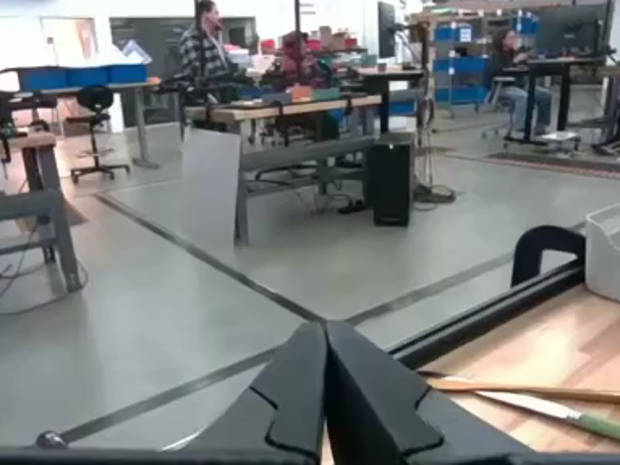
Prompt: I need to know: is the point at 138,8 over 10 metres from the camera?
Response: nope

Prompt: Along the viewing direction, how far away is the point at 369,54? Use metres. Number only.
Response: 4.75

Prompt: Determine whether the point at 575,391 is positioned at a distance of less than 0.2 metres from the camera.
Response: nope

